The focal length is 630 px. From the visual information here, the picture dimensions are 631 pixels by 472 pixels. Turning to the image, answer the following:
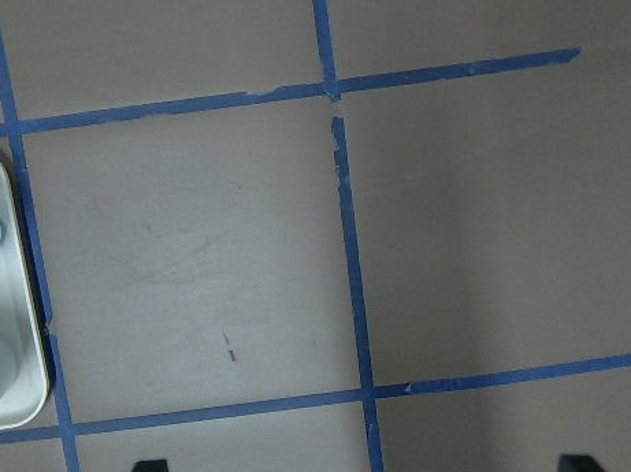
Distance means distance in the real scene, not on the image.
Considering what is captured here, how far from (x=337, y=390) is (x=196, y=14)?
30.5 centimetres

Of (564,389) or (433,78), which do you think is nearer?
(433,78)

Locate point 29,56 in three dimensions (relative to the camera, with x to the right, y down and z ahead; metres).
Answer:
(-0.211, -0.132, 0.467)

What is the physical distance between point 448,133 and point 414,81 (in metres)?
0.046

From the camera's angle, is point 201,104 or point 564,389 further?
point 564,389

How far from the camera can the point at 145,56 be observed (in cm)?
46.8

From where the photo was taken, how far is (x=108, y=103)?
47.2cm

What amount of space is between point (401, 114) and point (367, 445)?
26.1 centimetres

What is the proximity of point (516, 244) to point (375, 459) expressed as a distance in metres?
0.204

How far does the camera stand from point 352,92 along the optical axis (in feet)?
1.553

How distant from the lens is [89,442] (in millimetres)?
503

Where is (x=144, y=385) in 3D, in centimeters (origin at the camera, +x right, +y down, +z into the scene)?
(-13.5, 11.8, 49.8)

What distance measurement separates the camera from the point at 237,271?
488 mm

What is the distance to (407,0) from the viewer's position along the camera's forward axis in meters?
0.466

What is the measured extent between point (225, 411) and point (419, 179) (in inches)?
9.32

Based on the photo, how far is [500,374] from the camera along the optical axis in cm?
50.2

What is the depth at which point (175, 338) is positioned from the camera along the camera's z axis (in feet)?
1.620

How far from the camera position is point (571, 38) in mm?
472

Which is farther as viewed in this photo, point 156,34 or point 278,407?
point 278,407

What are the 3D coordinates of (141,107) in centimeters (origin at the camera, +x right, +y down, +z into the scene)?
(-12.9, -9.6, 47.2)

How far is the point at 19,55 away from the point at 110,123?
8.1cm
